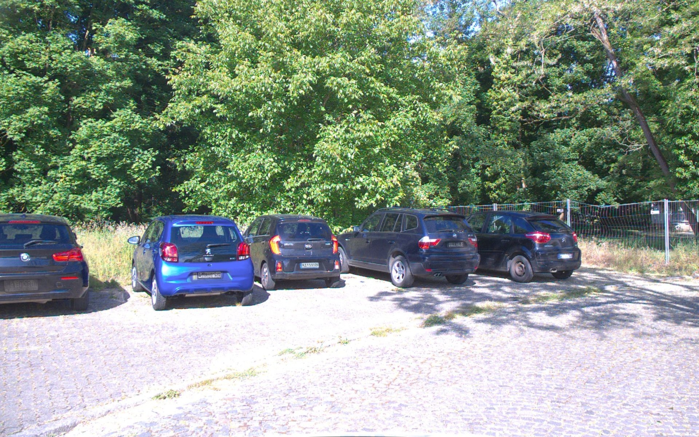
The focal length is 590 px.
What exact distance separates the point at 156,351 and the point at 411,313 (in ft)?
14.1

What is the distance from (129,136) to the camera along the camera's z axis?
20581 millimetres

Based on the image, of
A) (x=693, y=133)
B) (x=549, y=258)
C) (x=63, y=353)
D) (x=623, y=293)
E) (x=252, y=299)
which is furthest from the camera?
(x=693, y=133)

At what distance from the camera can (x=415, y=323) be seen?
872 centimetres

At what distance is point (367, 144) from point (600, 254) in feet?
27.5

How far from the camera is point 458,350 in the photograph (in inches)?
273

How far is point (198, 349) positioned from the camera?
6.85 m

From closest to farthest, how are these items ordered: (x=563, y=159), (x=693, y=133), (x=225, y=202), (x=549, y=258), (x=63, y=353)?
(x=63, y=353) → (x=549, y=258) → (x=693, y=133) → (x=225, y=202) → (x=563, y=159)

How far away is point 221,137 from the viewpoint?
20.5 m

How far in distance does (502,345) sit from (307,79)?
1228cm

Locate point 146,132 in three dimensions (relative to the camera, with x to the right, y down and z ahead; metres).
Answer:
(-7.94, -3.00, 22.34)

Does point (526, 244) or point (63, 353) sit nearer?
point (63, 353)

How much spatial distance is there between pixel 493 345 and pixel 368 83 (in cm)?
1325

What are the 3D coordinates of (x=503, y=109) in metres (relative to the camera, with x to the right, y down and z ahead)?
(9.62, -6.52, 38.09)

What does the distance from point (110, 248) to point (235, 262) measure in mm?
5808

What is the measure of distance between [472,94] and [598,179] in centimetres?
949

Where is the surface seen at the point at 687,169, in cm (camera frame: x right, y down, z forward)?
(1081, -140, 1915)

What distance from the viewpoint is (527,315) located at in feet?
30.8

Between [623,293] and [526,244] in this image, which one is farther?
[526,244]

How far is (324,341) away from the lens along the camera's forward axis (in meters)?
7.23

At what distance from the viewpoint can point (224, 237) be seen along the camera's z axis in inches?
406

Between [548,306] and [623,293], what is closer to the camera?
[548,306]

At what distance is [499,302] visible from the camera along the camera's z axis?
1093cm
